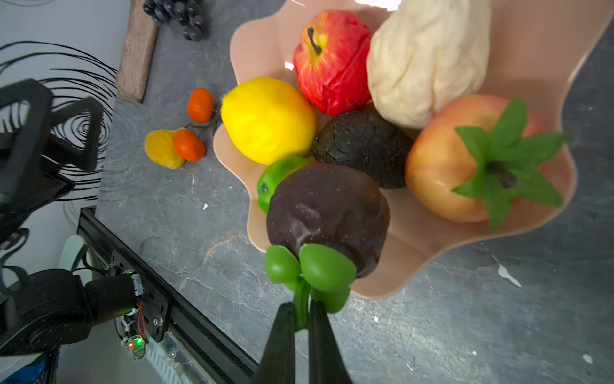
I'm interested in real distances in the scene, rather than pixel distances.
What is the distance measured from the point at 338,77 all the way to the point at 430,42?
2.39 inches

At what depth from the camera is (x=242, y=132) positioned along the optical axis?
0.173 metres

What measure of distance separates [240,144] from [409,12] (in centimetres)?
13.5

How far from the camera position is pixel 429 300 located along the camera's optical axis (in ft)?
0.573

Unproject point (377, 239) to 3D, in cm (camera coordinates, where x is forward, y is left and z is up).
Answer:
(8.9, -3.2, -1.9)

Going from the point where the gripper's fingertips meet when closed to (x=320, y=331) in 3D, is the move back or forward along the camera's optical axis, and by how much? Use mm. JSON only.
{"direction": "back", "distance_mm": 21}

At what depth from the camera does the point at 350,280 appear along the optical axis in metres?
0.083

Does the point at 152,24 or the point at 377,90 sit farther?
the point at 152,24

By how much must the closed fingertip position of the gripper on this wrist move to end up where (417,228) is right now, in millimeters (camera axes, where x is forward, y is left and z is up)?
(53, -82, 26)

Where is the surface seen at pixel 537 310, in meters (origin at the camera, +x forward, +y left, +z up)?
(0.144, -0.160, -0.076)

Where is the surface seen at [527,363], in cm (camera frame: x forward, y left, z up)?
(14.5, -15.4, -10.9)

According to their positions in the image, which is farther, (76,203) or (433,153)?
(76,203)

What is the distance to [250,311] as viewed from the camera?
26.2 cm

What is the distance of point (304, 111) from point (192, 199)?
239 mm

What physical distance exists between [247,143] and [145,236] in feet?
1.104

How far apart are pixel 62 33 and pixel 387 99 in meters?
0.671

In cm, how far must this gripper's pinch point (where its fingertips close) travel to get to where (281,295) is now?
16.1

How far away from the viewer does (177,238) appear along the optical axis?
1.118ft

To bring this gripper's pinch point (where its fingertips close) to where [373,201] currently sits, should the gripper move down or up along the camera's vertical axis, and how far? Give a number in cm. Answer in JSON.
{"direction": "up", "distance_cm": 4.6}

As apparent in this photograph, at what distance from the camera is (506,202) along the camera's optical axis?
0.085 m

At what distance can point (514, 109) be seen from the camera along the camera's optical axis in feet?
0.272

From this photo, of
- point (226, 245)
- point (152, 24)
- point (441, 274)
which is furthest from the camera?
point (152, 24)

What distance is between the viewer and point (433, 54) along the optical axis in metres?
0.103

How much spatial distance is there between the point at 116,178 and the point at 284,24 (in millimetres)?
469

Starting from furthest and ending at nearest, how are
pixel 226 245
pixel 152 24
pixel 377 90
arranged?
pixel 152 24
pixel 226 245
pixel 377 90

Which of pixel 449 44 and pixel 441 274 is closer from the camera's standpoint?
pixel 449 44

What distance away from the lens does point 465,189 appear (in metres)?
0.083
